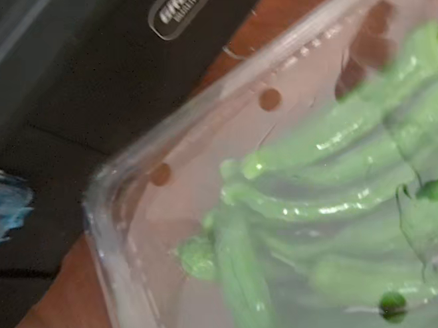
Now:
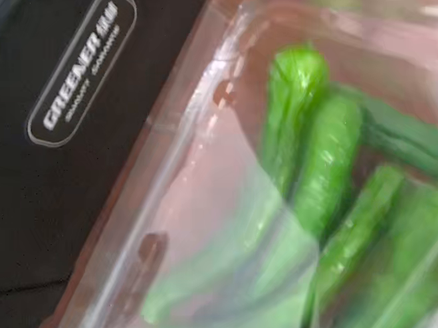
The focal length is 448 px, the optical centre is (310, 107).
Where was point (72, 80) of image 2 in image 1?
out of view
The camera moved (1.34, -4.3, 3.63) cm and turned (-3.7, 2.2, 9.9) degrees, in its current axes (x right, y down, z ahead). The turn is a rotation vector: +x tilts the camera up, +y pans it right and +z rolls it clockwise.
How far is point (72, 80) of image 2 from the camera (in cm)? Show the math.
Match in image 1: out of view, so can't triangulate
Estimated depth ≈ 15.8 cm
